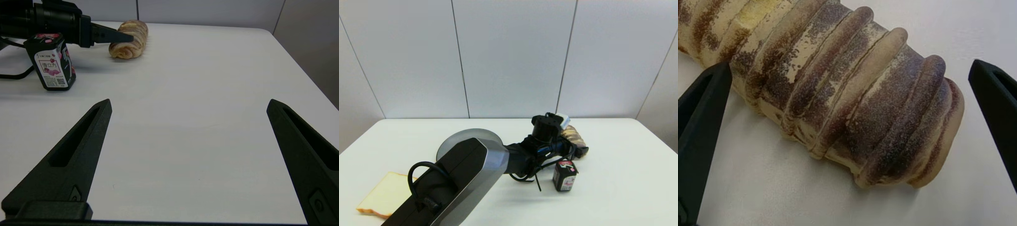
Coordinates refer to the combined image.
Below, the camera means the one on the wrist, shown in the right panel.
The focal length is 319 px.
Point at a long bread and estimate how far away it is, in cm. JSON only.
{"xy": [806, 59], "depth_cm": 12.2}
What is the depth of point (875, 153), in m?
0.117
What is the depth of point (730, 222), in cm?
12.3
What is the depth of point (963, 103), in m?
0.131
